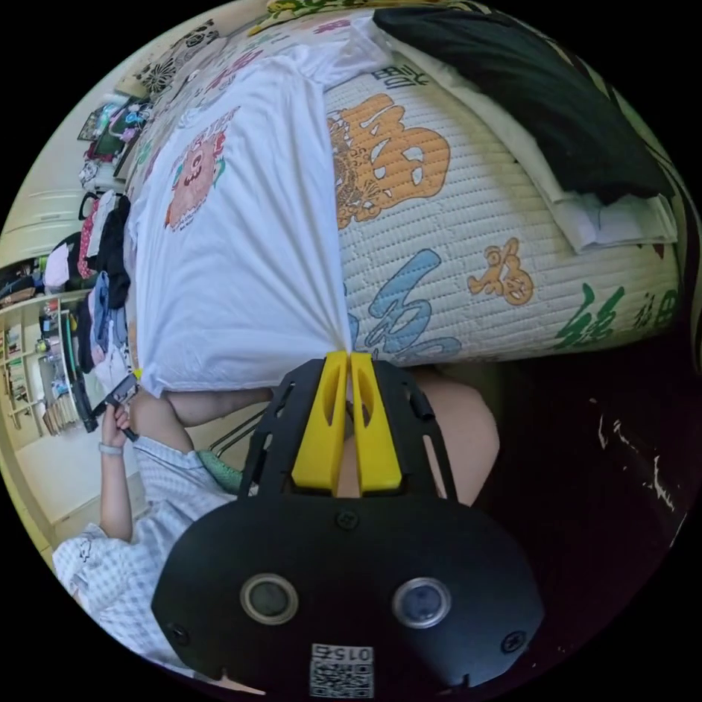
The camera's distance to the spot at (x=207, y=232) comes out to 0.247 meters.
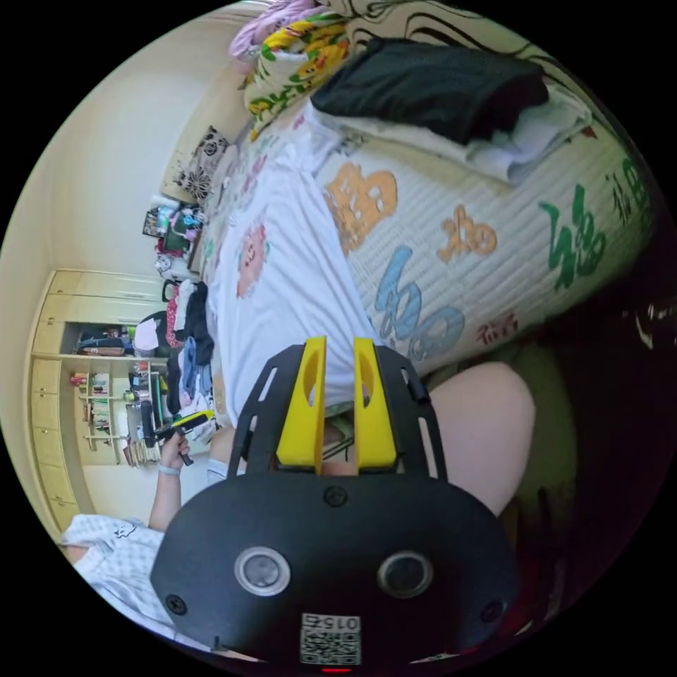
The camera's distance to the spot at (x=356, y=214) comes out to 0.249 meters.
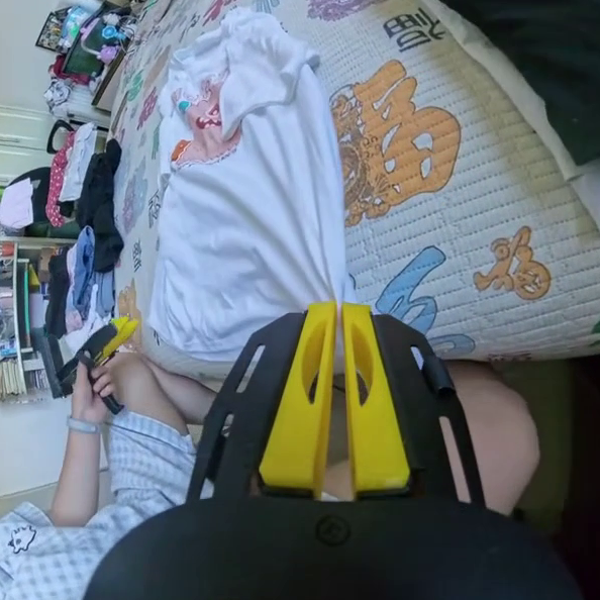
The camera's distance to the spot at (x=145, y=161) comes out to 0.650 meters.
